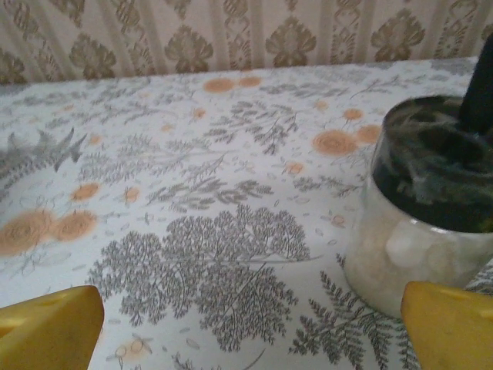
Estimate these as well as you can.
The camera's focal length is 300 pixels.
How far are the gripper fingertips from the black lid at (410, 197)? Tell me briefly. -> Estimated at 0.072 m.
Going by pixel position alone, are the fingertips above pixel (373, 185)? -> No.
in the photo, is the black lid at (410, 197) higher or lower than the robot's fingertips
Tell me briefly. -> The black lid at (410, 197) is higher in the photo.
